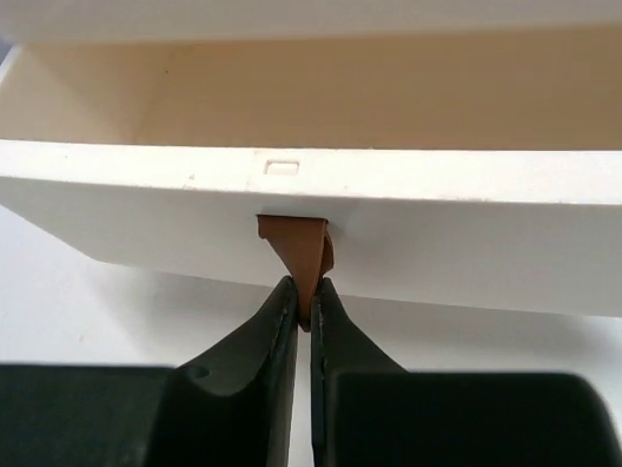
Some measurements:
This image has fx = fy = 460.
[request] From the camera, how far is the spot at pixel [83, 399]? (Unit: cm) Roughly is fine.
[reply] Close to 3 centimeters.
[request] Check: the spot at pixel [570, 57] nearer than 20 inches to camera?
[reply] Yes.
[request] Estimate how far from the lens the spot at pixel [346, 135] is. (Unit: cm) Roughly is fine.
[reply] Looks like 19 centimeters.
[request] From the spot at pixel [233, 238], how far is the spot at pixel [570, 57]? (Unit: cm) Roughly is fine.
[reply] That's roughly 15 centimeters.
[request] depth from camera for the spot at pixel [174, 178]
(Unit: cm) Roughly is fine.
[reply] Roughly 12 centimeters.
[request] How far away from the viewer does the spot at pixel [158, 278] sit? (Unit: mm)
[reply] The spot at pixel [158, 278] sits about 291 millimeters away.
